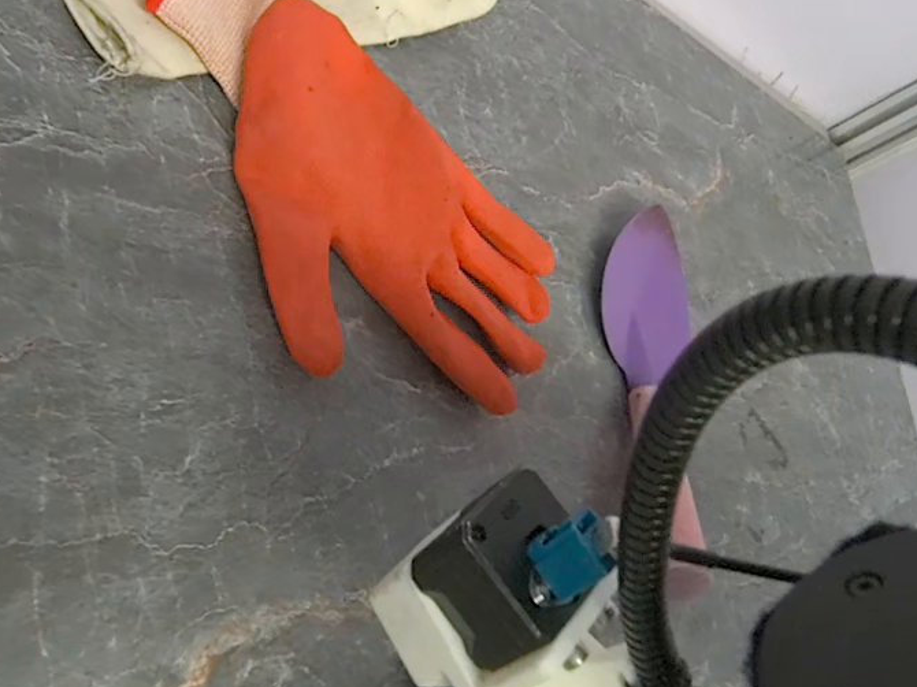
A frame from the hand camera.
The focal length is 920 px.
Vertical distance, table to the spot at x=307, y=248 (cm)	1.5
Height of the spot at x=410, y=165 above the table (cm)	2.5
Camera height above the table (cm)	26.6
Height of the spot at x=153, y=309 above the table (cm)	0.0
